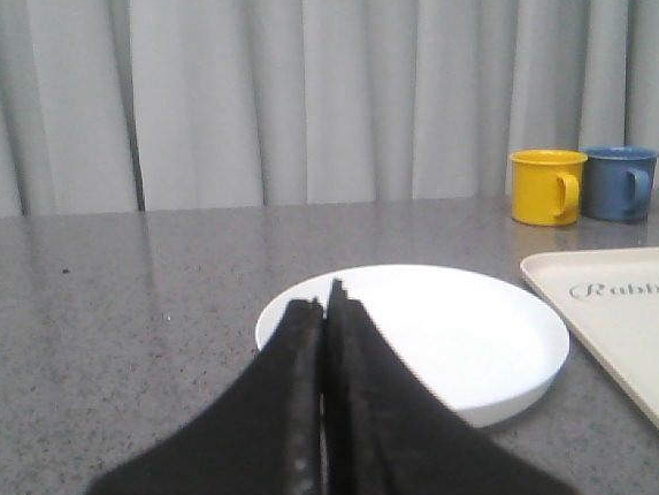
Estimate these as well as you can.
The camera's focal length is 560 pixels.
Could you tell me how far apart the spot at (243,275) and the tray located at (637,329) really are in m? Just the number. 0.302
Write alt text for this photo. A white plate, a cream tray with lettering and two mugs sit on a speckled dark surface in front of a grey curtain, with a dark gripper in the foreground.
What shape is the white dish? Round and shallow
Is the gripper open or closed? It looks closed
